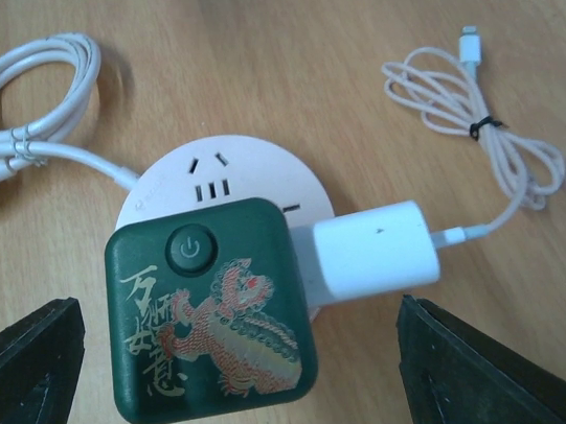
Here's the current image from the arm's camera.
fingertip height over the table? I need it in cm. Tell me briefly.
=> The tips are 10.3 centimeters up.
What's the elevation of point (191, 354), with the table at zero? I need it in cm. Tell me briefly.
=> It's 8.9 centimeters up.
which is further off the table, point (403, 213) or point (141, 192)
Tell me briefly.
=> Point (403, 213) is higher.
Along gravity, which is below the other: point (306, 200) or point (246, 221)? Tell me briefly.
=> Point (306, 200) is lower.
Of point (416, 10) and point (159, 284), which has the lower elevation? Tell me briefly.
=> Point (416, 10) is lower.
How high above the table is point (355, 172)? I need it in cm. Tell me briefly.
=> Its height is 0.0 centimeters.
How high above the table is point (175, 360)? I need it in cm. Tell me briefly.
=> It's 8.9 centimeters up.
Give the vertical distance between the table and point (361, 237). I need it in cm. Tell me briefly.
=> It's 7.1 centimeters up.
